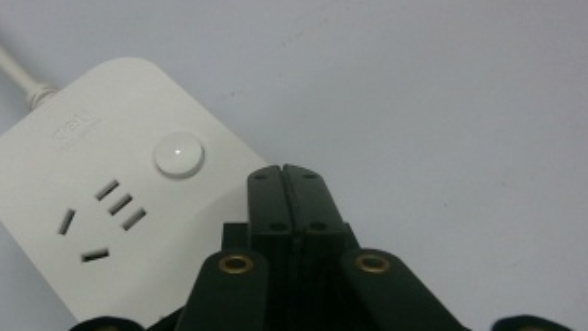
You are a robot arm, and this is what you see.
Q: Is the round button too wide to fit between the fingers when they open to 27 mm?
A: No
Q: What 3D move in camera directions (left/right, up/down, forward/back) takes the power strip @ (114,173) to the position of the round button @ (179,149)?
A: Right by 19 mm / up by 7 mm / back by 0 mm
